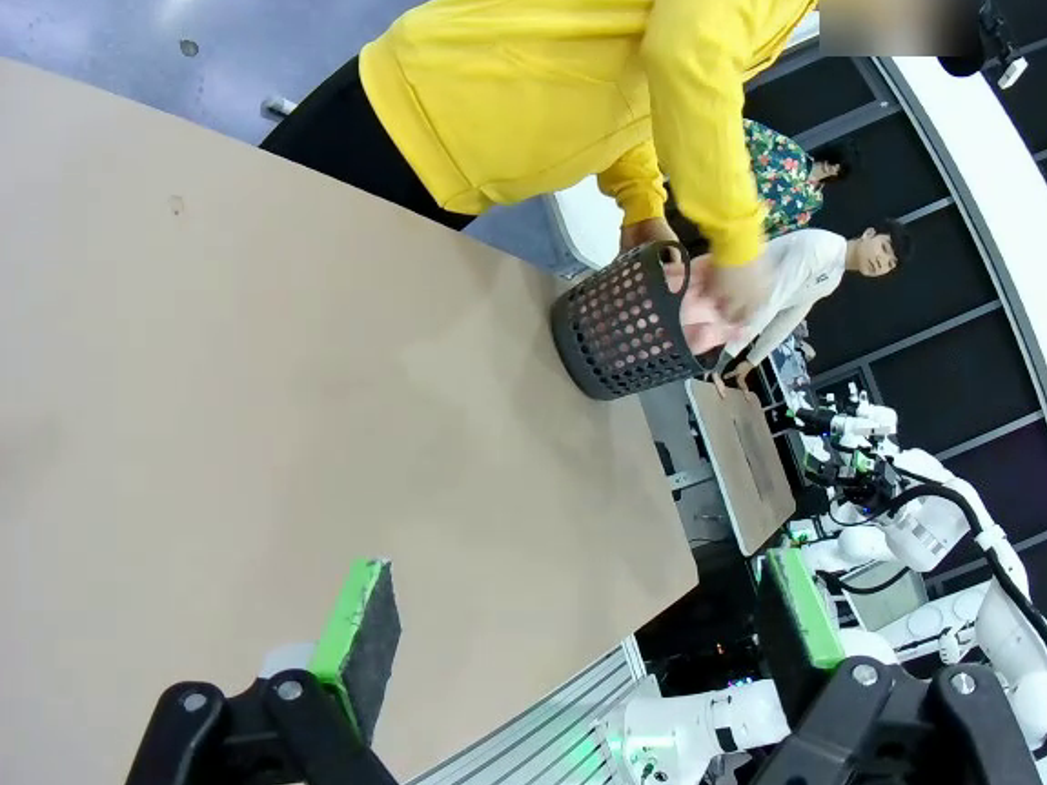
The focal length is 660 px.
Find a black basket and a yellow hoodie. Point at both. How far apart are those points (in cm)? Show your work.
Black basket: at (621, 341), depth ≈ 96.8 cm
Yellow hoodie: at (601, 57), depth ≈ 72.5 cm
Gap in the image plane ≈ 32.9 cm
Depth gap = 96.8 - 72.5 = 24.3 cm
Distance = √(gap in the image plane² + depth gap²) = √(32.9² + 24.3²) = 40.9 cm
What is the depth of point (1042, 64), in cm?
364.2
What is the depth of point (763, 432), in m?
2.769
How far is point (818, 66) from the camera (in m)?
4.608
